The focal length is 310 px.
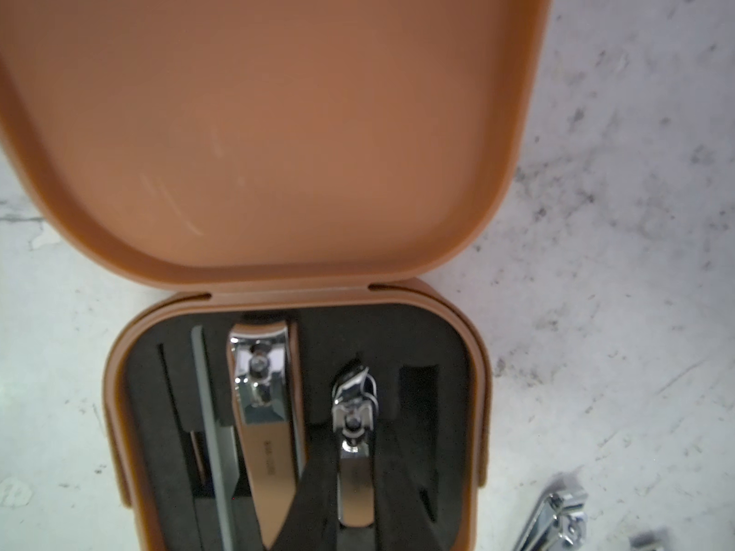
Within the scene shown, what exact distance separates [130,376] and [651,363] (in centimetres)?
17.3

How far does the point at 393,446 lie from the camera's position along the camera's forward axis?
0.09m

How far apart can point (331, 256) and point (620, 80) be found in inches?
3.91

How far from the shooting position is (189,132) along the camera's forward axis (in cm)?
6.6

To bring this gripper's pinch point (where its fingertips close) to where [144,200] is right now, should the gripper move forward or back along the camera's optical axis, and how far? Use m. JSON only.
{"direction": "back", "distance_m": 0.026}

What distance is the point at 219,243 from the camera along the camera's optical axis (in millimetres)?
76

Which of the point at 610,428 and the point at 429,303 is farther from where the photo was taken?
the point at 610,428

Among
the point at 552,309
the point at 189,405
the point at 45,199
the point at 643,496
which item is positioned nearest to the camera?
the point at 45,199

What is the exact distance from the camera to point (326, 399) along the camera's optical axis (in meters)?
0.09

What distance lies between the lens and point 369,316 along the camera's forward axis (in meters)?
0.09

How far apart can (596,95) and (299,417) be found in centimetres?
12.5

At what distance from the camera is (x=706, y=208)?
4.19 inches

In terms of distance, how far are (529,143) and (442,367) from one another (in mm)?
68

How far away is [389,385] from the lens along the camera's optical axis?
0.303 feet

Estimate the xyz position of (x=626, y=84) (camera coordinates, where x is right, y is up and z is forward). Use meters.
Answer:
(0.077, 0.053, 0.096)

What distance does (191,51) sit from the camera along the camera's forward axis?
0.06m

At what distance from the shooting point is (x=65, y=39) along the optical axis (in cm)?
5.8

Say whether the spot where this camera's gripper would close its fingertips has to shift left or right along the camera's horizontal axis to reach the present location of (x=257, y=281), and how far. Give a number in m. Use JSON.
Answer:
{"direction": "left", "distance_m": 0.024}

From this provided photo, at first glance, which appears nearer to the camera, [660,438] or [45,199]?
[45,199]

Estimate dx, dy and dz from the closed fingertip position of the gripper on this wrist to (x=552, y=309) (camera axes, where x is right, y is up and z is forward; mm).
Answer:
(67, 38, 14)

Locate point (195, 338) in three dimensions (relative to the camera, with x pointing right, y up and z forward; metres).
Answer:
(-0.048, -0.016, 0.084)

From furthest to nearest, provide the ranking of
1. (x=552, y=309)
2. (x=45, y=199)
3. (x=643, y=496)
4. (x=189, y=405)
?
(x=643, y=496), (x=552, y=309), (x=189, y=405), (x=45, y=199)

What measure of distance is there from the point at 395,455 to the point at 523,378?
2.34 inches

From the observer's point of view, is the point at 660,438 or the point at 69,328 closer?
the point at 69,328

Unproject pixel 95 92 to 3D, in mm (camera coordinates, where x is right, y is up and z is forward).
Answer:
(-57, 36, 62)

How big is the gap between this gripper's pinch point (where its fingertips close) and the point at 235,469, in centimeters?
3.8
